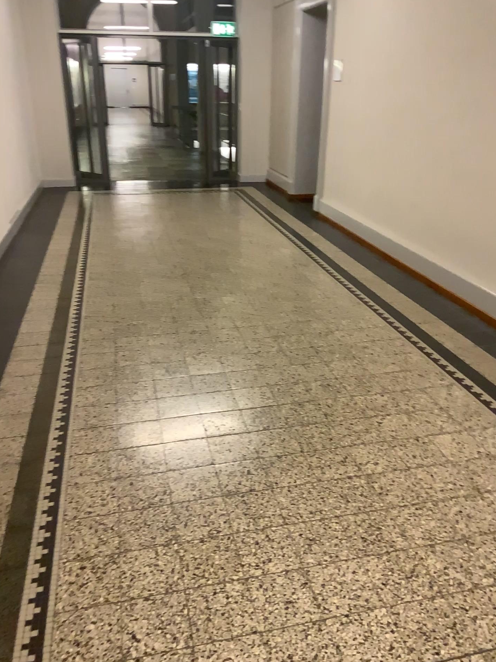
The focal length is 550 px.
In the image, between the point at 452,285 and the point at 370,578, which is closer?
the point at 370,578

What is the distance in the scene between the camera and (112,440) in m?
2.51

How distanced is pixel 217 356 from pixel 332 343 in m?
0.74

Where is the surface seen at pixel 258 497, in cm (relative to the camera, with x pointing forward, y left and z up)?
(217, -4, -65)

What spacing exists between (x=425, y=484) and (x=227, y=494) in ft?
2.64

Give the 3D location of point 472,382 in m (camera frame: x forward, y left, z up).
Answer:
(3.02, -1.23, -0.28)

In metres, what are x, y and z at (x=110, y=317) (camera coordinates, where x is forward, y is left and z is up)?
(3.81, 0.95, 0.09)

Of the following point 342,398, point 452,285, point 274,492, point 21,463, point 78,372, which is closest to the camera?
point 274,492

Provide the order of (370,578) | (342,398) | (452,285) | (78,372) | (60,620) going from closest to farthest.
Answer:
(60,620) < (370,578) < (342,398) < (78,372) < (452,285)

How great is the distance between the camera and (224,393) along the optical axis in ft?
9.51

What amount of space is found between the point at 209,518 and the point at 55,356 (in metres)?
1.65

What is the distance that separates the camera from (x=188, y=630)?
5.42 feet

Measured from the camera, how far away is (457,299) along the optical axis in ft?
13.4

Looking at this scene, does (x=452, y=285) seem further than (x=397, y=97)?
No

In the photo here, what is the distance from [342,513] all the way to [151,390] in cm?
124

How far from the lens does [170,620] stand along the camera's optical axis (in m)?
1.68

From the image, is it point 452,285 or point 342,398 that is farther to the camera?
point 452,285

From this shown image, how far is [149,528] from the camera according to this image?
2.01 m

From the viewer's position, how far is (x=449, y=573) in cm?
184

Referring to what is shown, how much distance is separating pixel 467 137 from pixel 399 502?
9.12ft

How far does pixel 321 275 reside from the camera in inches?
183

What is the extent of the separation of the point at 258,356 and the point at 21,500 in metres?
1.57

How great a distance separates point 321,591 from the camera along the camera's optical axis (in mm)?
1776
